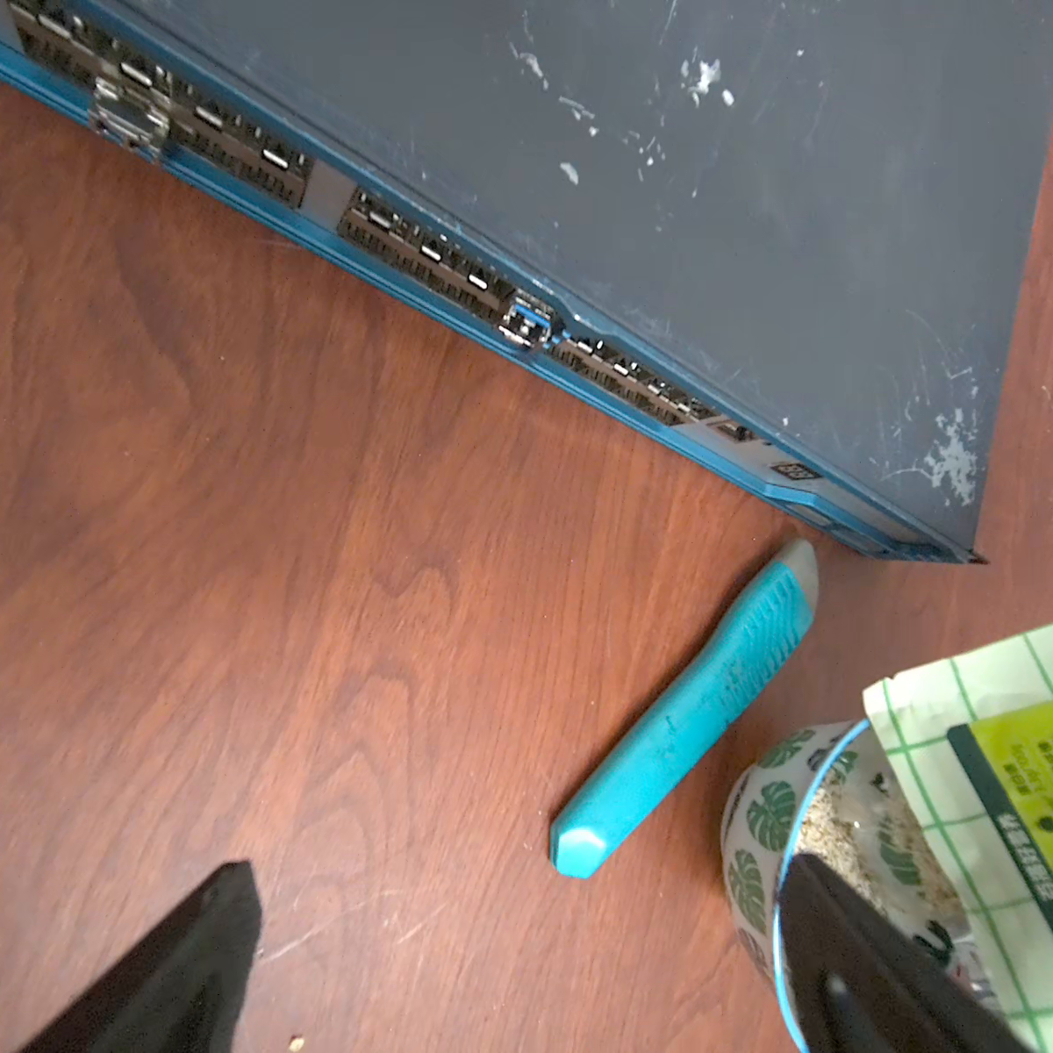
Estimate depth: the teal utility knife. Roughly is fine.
~23 centimeters

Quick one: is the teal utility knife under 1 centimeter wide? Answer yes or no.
No

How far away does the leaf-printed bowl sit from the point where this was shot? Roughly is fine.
~21 centimeters

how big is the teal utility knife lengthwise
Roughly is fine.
~15 centimeters

